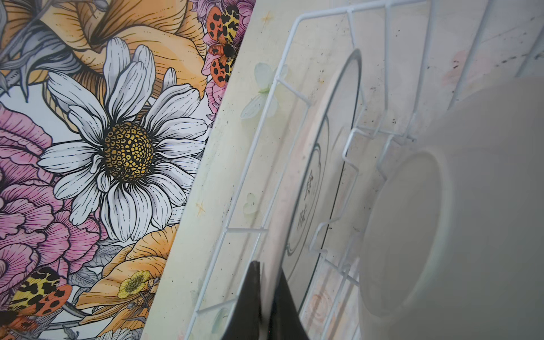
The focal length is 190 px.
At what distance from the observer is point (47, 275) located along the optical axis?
0.313 meters

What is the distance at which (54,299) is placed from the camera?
1.083ft

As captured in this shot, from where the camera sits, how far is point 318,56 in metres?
0.287

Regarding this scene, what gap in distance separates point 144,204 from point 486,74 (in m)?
0.520

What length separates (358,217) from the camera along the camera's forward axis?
0.219 metres

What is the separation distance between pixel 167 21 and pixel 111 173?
263 millimetres

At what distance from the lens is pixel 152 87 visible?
0.338m

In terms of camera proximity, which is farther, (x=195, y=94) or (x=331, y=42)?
(x=195, y=94)

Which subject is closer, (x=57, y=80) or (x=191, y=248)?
(x=57, y=80)

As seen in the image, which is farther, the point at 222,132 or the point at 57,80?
the point at 222,132

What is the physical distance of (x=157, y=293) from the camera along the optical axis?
0.435 m

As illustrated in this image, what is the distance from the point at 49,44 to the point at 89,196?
8.26 inches

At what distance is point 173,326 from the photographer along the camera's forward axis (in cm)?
38.2

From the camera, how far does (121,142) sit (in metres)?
0.330

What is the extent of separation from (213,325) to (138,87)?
0.396 meters

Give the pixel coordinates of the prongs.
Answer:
(347, 141)

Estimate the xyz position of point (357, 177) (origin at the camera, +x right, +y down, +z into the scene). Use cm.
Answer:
(10.9, 1.6, 22.7)

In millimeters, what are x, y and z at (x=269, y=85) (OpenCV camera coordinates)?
(8, -128, 338)
